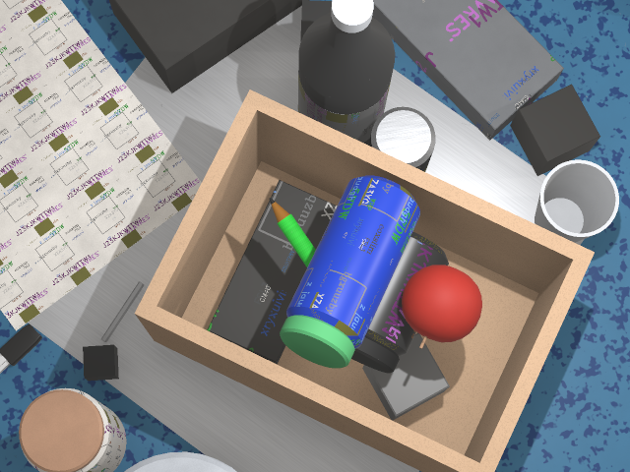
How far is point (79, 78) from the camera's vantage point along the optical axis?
137.3cm

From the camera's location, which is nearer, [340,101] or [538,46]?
[340,101]

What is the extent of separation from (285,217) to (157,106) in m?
0.23

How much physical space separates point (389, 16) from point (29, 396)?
46.4 cm

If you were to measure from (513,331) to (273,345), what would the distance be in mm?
214

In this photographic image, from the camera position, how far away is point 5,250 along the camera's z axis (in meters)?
1.34

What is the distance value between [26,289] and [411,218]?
36.9 centimetres

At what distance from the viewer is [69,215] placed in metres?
1.35

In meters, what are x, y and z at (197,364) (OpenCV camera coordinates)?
(-0.103, 0.113, 1.324)

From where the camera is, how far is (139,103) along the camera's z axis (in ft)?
4.49

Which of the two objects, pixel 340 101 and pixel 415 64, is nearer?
pixel 340 101

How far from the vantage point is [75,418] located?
1.16 m

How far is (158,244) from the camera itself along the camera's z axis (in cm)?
134.4

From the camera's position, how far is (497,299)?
1336 millimetres

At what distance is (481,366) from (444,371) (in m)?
0.03

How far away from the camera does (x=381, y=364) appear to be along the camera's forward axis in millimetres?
1215

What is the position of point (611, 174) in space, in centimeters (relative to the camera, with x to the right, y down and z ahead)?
(26.8, -5.6, 136.4)

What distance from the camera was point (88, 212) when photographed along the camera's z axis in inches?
53.10

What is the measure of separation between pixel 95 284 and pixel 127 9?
24.4 cm

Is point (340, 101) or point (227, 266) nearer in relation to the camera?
point (340, 101)

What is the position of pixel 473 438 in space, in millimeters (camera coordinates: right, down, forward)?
(136, 174, 1293)
